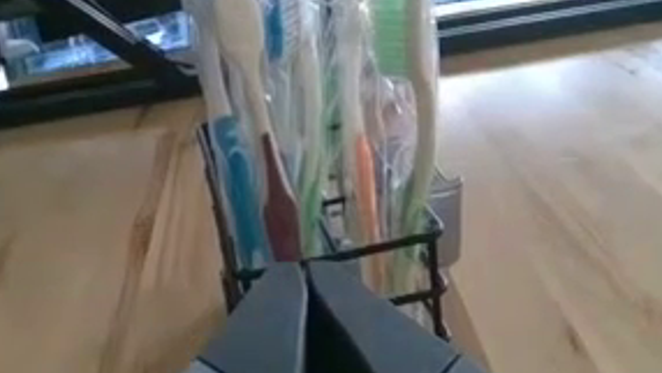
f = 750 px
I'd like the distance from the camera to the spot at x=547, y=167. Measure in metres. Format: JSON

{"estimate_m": 0.505}

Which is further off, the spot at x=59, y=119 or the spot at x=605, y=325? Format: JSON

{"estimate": "spot at x=59, y=119"}

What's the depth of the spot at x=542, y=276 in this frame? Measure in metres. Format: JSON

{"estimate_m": 0.399}

